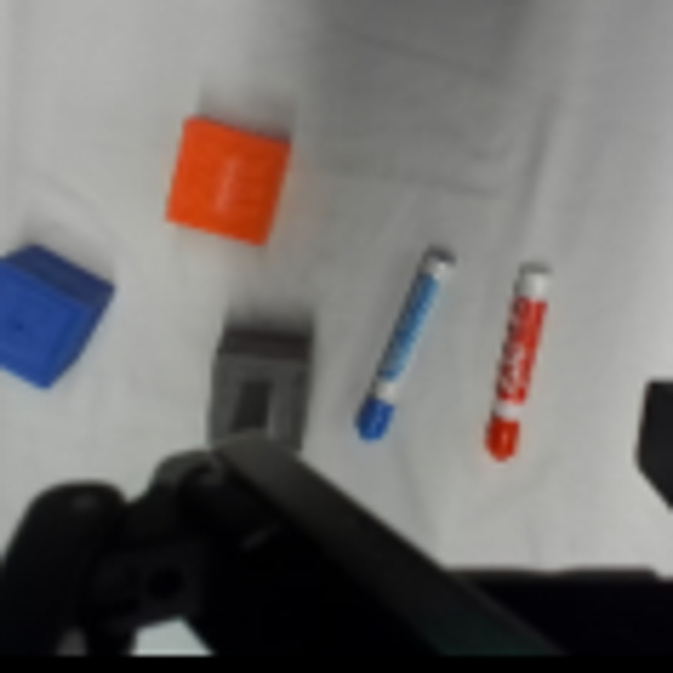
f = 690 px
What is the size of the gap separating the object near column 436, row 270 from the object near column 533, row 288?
roughly 4.3 cm
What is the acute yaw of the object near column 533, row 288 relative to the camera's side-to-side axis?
roughly 81°
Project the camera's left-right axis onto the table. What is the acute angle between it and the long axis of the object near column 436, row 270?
roughly 69°
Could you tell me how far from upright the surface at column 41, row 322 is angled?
roughly 88°
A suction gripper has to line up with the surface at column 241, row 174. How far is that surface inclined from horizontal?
roughly 1°
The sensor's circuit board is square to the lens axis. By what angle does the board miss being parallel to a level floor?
roughly 16°
